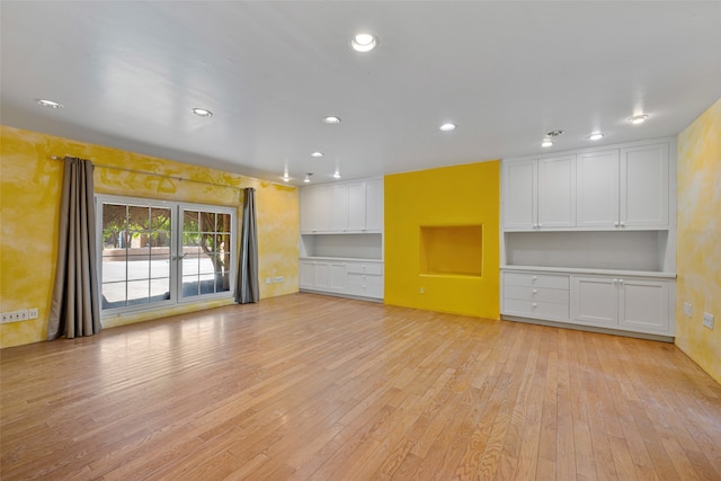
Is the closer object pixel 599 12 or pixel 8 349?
pixel 599 12

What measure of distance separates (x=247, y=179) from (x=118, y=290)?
111 inches

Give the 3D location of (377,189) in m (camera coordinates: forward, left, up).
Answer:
(6.07, -0.35, 1.00)

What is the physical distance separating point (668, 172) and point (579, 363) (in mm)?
2581

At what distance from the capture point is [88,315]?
385 cm

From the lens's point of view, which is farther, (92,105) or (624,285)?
(624,285)

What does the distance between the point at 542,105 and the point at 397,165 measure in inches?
101

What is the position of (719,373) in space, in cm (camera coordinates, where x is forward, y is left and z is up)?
(261, -306, -113)

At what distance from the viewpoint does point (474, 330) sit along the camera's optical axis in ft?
13.6

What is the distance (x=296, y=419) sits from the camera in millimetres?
2100

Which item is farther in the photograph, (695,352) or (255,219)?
(255,219)

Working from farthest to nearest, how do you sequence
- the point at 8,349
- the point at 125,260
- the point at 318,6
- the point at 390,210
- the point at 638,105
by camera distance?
the point at 390,210
the point at 125,260
the point at 8,349
the point at 638,105
the point at 318,6

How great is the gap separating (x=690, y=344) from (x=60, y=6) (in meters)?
5.73

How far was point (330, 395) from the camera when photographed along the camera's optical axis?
241 centimetres

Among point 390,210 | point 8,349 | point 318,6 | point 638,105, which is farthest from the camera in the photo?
point 390,210

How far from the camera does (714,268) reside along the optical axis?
274cm

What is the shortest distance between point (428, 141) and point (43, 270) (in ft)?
16.2

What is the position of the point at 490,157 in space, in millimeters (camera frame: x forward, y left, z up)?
(4598, -1953, 1251)

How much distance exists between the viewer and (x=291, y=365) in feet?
9.83

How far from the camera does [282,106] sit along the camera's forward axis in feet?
9.29

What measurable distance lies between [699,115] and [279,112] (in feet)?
13.5

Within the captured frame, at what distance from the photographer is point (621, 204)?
155 inches

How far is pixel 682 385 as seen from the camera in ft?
8.47
